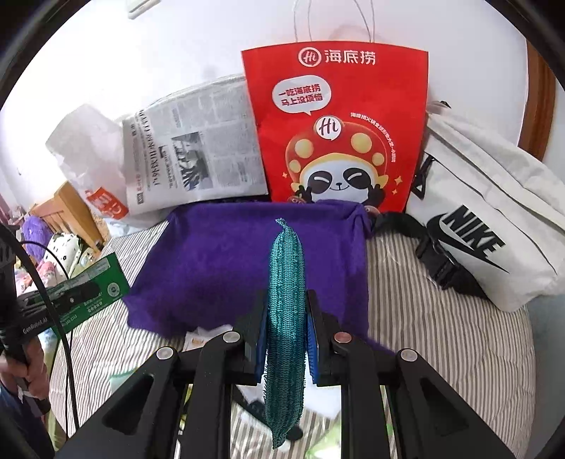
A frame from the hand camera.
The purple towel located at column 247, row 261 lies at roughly 324 mm from the camera.
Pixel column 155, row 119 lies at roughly 278 mm from the camera.
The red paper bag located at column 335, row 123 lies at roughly 248 mm from the camera.
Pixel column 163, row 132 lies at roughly 295 mm from the camera.
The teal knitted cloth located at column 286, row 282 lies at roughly 103 mm from the camera.
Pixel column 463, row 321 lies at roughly 208 mm from the camera.
